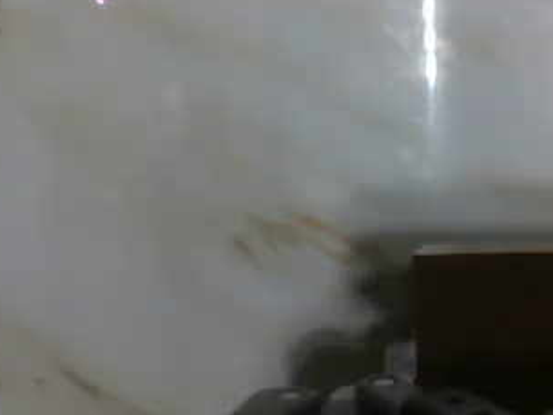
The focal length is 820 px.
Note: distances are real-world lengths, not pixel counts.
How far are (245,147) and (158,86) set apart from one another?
0.043 meters

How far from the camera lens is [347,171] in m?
0.333

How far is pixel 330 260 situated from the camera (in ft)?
1.107

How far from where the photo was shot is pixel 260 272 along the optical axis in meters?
0.342

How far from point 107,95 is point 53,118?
0.079 feet

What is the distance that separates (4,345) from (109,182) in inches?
3.16

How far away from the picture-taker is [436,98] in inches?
12.78

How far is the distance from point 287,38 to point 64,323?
0.148 metres

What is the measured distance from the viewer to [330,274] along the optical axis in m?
0.338

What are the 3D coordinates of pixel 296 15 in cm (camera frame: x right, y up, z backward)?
(0.8, 7.8, -32.9)

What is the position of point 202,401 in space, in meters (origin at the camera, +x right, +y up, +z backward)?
(-0.030, -0.080, -0.352)

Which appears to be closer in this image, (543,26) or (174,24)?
(543,26)

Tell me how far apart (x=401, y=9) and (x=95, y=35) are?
4.89 inches

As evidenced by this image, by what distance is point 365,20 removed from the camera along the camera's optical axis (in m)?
0.325

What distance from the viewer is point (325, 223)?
0.336m

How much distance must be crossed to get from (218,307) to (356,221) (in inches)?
2.63

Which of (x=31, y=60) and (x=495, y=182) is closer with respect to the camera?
(x=495, y=182)

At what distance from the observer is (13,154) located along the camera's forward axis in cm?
35.2

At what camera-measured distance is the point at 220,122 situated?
33.8 cm

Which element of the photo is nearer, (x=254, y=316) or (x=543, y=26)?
(x=543, y=26)

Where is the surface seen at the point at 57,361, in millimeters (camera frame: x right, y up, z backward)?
(-89, -63, -358)
